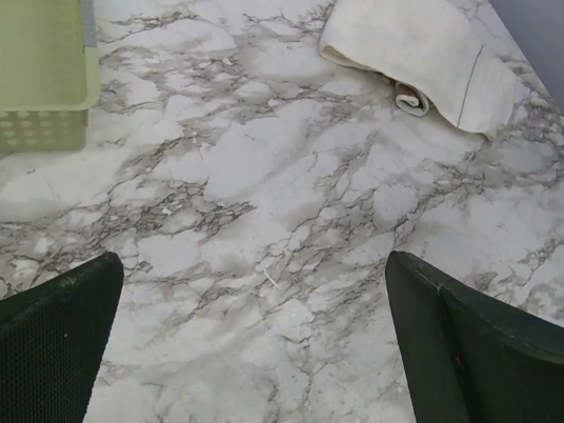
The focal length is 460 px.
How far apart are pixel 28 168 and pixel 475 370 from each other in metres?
0.427

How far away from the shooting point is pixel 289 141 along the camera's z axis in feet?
1.711

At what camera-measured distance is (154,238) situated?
428 millimetres

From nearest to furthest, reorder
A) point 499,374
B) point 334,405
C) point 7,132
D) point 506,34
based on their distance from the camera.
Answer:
point 499,374, point 7,132, point 334,405, point 506,34

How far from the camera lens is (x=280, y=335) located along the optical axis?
0.434 meters

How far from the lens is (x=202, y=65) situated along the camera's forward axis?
0.520 meters

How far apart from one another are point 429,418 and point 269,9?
1.883 feet

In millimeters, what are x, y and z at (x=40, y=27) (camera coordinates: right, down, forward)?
(-251, -191, 464)

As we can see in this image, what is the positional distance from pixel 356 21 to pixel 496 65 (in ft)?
0.740

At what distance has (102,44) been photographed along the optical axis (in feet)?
1.592

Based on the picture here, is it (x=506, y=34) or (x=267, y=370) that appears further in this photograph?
(x=506, y=34)

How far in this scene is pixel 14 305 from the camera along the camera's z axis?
0.096 meters

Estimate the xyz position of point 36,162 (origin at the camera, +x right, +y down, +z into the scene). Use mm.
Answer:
(-228, -45, 416)

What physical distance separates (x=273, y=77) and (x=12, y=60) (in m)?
0.278

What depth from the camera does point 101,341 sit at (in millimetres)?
131

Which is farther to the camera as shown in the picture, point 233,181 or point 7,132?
point 233,181

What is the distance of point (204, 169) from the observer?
18.59 inches

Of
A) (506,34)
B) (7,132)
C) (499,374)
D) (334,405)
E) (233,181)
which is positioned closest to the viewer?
(499,374)

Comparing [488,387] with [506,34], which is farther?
[506,34]

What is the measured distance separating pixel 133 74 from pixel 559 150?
2.003 ft

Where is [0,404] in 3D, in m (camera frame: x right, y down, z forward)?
(-0.051, 0.035, 0.082)

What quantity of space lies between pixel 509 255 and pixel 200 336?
15.59 inches

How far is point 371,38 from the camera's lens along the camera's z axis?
0.591 m
